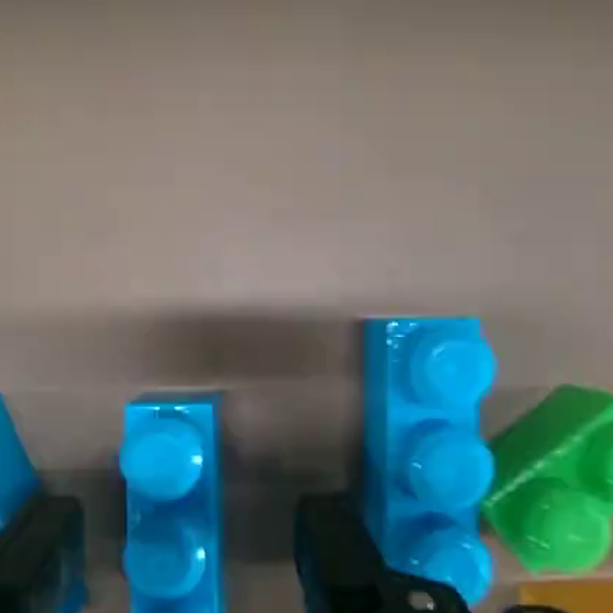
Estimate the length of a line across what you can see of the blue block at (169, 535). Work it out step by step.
Real size ≈ 3.1 cm
Edge pixels: (127, 537), (220, 533)
Apparent size = √((220 − 127)² + (537 − 533)²) = 93 px
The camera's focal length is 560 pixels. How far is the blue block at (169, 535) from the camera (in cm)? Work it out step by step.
Depth = focal length × real size ÷ apparent size = 560 × 3.1 ÷ 93 = 18.7 cm
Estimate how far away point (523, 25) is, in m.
0.224
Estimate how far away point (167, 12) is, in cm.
23.0
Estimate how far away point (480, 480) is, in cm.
17.2
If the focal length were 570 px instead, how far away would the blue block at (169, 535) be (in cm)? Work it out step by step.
Depth = focal length × real size ÷ apparent size = 570 × 3.1 ÷ 93 = 19.0 cm
